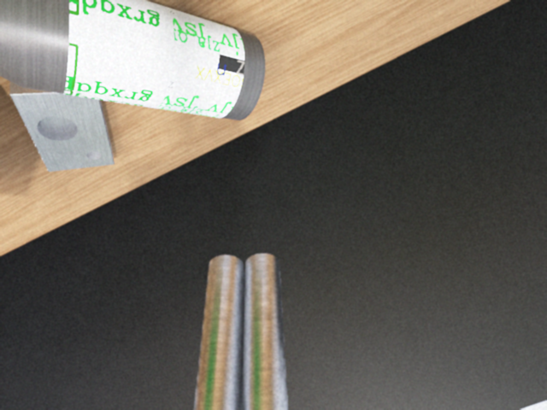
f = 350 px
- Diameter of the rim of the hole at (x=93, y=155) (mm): 10
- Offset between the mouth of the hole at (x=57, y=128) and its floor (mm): 7
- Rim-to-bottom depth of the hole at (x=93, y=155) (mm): 4
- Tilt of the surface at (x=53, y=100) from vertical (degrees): 90
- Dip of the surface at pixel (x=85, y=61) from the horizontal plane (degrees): 18
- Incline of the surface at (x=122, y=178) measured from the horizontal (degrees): 0
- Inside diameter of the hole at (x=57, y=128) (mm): 24
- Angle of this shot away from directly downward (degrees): 63
